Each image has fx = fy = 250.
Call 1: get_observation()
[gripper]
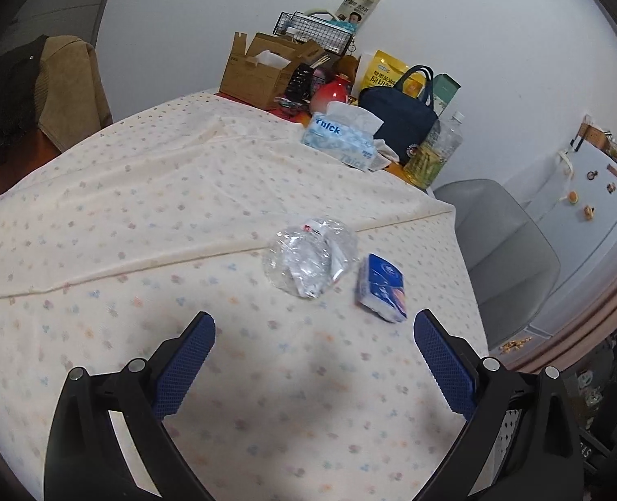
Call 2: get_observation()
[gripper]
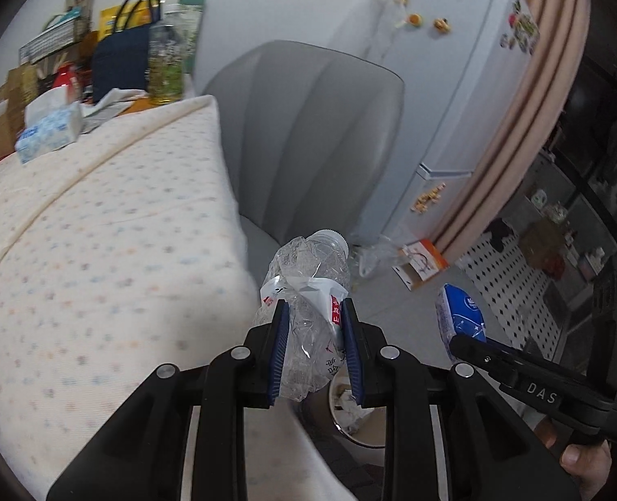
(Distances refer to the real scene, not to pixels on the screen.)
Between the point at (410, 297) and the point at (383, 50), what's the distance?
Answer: 1.128 metres.
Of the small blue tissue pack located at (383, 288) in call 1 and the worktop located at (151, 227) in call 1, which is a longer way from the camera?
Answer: The small blue tissue pack.
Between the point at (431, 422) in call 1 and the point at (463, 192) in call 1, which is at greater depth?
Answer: The point at (463, 192) in call 1.
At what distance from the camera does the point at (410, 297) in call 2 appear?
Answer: 1.175 metres.
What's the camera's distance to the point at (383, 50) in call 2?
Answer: 0.686 metres.
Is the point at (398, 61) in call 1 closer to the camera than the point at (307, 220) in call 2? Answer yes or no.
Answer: No.
